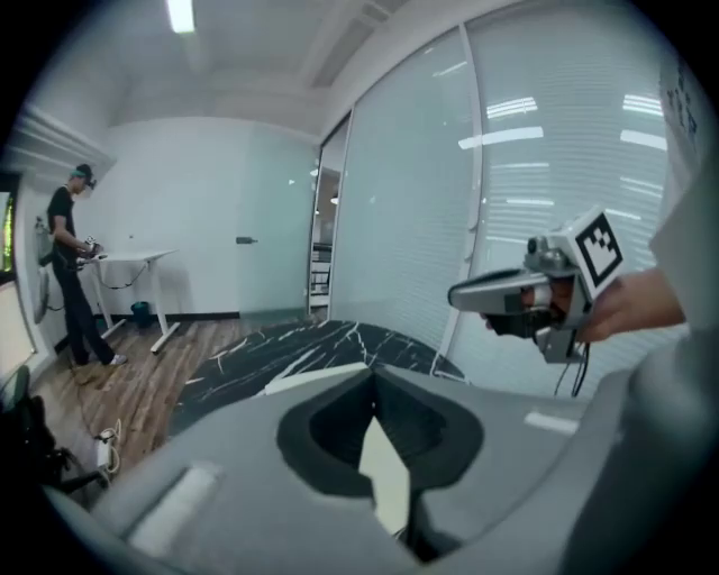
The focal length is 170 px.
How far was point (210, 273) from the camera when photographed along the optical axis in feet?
4.844

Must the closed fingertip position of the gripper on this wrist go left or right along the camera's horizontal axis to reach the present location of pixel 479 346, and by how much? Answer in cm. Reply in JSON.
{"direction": "right", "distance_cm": 35.6}

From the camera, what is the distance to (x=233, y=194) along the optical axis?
139.5 centimetres

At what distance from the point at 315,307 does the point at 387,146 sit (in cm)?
217.1

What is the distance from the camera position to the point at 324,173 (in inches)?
80.97

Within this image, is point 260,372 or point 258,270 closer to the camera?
point 260,372

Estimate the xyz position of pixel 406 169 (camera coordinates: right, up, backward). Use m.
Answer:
(0.192, 0.542, -0.686)

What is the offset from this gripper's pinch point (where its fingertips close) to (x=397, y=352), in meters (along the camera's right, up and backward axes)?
(0.103, -0.176, -0.444)

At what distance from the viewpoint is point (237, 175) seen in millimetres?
1357

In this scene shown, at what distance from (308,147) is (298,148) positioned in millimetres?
129

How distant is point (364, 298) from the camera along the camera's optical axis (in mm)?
1013

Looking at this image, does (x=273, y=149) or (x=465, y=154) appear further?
(x=273, y=149)

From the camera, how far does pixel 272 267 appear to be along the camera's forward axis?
1786 mm

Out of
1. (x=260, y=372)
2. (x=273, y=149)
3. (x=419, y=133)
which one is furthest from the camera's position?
(x=273, y=149)

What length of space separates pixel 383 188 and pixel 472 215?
1.734 feet

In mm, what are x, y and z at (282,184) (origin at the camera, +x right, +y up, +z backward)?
(-916, 1125, -1620)

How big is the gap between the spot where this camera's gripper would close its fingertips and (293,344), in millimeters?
515

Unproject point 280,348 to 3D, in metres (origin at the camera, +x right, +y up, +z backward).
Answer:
(-0.274, -0.206, -0.498)

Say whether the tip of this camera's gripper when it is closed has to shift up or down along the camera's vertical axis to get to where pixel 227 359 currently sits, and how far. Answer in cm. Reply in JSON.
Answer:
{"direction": "down", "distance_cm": 15.8}

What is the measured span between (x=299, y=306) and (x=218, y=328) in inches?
38.83

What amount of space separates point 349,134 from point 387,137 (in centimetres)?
59.2

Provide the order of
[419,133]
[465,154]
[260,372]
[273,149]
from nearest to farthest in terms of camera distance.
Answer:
1. [260,372]
2. [465,154]
3. [419,133]
4. [273,149]

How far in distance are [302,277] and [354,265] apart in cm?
117.2

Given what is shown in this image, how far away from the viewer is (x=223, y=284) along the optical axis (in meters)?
1.575

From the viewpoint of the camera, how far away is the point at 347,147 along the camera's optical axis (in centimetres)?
115.1

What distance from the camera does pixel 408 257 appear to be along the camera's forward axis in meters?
0.714

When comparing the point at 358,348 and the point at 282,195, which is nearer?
the point at 358,348
